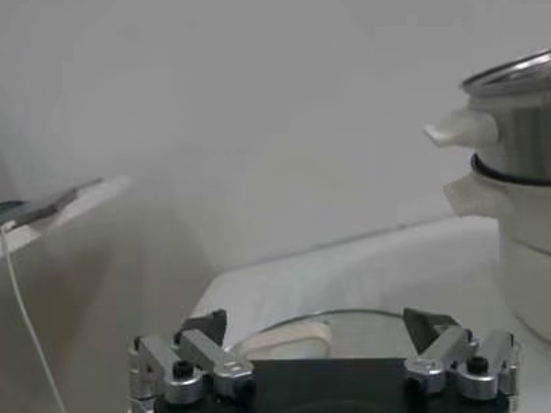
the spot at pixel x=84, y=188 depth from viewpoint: 25.2 inches
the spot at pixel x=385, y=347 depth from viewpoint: 16.3 inches
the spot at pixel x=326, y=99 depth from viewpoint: 26.6 inches
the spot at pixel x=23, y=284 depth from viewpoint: 33.8 inches
